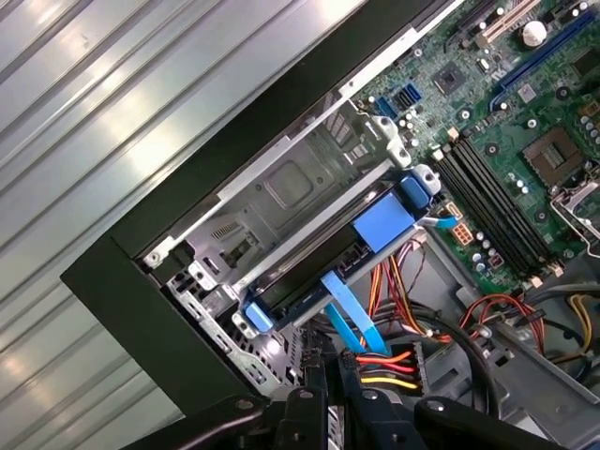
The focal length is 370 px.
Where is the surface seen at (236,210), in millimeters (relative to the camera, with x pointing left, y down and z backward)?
(61, -18, -359)

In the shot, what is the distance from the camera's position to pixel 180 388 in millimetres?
196

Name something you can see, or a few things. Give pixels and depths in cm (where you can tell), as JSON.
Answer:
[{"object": "disk", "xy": [328, 254], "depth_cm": 20.6}, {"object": "flat blue ribbon cable", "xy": [359, 319]}]

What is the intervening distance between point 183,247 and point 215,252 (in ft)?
0.137

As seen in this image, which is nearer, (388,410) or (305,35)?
(388,410)

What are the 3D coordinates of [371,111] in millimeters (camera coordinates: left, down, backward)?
(-64, -106, -330)

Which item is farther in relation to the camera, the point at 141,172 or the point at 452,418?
the point at 141,172

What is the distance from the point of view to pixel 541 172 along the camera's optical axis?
0.335 m

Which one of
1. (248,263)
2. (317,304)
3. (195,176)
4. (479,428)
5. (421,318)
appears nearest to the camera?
(479,428)

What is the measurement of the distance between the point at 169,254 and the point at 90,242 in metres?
0.233

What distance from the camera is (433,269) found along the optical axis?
14.22 inches

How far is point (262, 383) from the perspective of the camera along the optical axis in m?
0.200

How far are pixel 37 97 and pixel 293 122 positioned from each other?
1.035ft

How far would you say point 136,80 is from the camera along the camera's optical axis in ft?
1.153

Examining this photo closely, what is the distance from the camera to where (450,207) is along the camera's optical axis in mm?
335

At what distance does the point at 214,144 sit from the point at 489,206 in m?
0.267

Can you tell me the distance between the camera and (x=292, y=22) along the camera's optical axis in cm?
34.2

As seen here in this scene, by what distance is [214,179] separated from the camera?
7.13 inches
